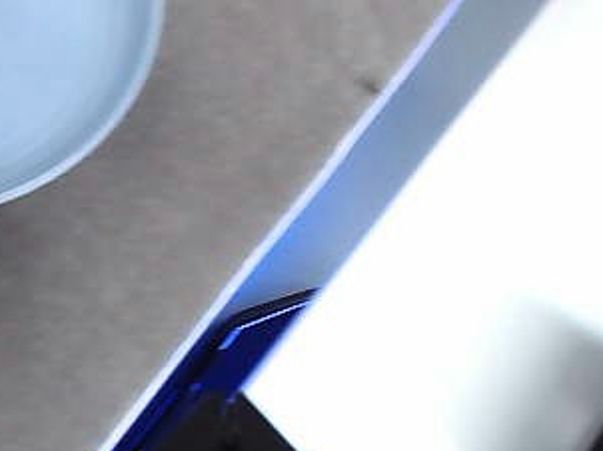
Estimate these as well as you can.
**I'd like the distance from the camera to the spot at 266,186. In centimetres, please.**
About 37.9 centimetres

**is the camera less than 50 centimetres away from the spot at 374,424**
Yes

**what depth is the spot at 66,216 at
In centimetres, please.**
About 35.2 centimetres

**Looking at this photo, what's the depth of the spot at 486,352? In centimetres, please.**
About 39.6 centimetres

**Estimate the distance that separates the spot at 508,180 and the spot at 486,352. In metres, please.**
About 0.080 metres

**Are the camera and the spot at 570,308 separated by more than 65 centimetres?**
No

